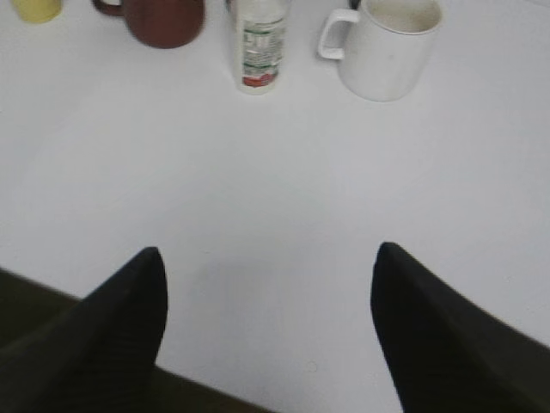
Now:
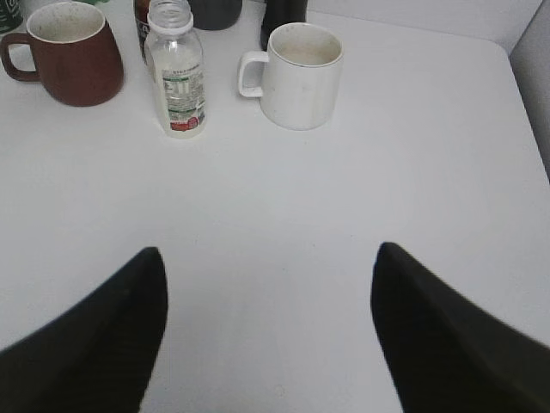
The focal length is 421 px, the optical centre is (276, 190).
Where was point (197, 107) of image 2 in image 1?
[272, 64]
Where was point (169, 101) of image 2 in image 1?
[246, 54]
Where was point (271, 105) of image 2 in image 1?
[351, 70]
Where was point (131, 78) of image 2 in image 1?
[212, 25]
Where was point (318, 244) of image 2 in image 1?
[376, 227]
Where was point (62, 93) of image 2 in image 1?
[142, 32]
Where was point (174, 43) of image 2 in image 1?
out of view
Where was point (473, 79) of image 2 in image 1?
out of view
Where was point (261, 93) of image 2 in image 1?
[342, 55]
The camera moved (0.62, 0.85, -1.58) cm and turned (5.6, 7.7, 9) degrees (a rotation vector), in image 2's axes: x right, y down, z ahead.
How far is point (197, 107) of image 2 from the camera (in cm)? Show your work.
In image 1: (272, 64)
Lens distortion: small
Without the rotation = (272, 64) rotated by (-5.6, -7.7, -9) degrees = (200, 113)
Parallax in y = 113 - 107 = 6 px, too small to triangulate
Estimated depth: about 42.3 cm
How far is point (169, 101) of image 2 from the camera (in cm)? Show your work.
In image 1: (246, 54)
Lens distortion: small
Without the rotation = (246, 54) rotated by (-5.6, -7.7, -9) degrees = (172, 106)
Parallax in y = 106 - 101 = 5 px, too small to triangulate
Estimated depth: about 40.3 cm
